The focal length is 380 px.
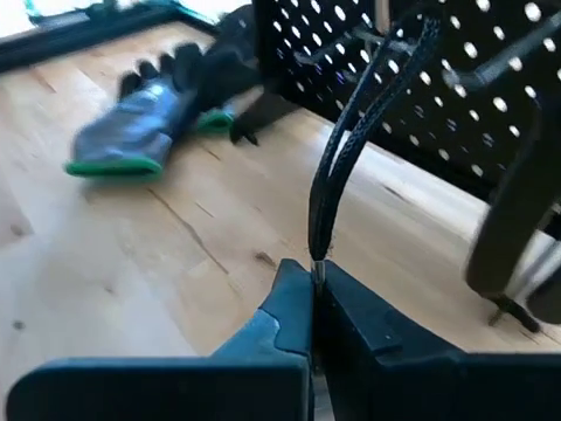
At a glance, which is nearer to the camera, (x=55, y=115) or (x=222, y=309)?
(x=222, y=309)

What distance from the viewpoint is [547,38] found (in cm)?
18.2

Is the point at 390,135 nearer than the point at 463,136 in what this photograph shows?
No

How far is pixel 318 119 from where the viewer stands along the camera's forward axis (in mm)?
378

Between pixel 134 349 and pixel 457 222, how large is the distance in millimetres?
229

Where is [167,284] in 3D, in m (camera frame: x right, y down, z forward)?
(-0.073, 0.048, 0.245)

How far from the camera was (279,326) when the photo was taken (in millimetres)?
67

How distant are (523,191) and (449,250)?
0.136 m

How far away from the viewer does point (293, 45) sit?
0.325 m

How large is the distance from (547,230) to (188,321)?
225 millimetres

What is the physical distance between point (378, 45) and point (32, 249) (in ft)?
0.940

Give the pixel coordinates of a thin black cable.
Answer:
(352, 143)

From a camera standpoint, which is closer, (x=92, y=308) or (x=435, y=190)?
(x=92, y=308)

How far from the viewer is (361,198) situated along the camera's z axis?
294 millimetres

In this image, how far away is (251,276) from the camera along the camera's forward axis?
0.246 meters

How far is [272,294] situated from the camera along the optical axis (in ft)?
0.269

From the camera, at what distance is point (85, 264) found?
0.261 m

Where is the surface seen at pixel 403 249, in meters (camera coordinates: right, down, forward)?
(0.084, 0.026, 0.256)

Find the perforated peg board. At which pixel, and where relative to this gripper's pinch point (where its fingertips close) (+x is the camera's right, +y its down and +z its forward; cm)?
(506, 82), offset (11.5, -9.0, 9.9)
